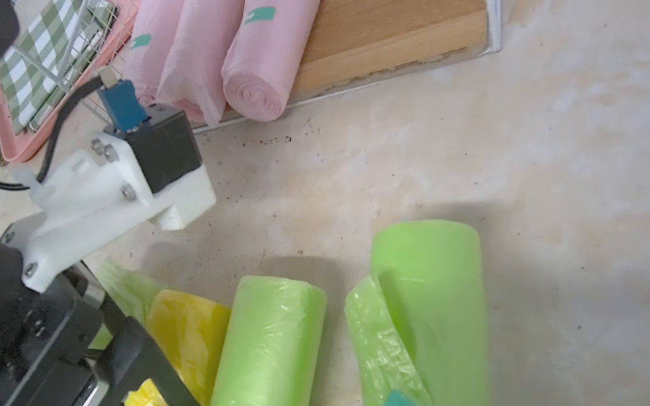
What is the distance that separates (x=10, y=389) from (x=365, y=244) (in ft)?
0.579

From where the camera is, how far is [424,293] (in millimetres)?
167

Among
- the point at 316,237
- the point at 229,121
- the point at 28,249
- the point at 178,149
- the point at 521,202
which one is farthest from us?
the point at 229,121

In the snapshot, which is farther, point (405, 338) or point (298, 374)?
point (298, 374)

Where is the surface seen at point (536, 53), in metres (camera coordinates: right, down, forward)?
(0.111, -0.071, 0.246)

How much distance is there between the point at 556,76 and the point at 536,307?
114 millimetres

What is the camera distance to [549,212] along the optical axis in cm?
20.7

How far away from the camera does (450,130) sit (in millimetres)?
248

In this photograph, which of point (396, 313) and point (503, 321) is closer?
point (396, 313)

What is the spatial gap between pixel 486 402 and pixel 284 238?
14.9cm

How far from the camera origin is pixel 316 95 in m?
0.300

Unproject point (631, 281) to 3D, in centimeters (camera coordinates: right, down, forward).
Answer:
(12.6, 3.2, 18.2)

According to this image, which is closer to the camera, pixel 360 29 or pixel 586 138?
pixel 586 138

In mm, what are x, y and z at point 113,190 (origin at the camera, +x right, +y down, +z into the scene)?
(-88, -4, 166)

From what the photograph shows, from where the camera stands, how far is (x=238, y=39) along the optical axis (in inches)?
10.78

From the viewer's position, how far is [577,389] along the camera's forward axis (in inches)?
6.76

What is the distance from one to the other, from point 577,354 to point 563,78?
0.427 feet

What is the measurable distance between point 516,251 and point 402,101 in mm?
111

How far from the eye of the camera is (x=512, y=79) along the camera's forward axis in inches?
9.66

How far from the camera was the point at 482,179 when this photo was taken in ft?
0.748

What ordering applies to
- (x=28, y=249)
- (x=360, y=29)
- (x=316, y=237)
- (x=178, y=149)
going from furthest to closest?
(x=360, y=29)
(x=316, y=237)
(x=178, y=149)
(x=28, y=249)

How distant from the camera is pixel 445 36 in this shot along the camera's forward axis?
0.262 metres
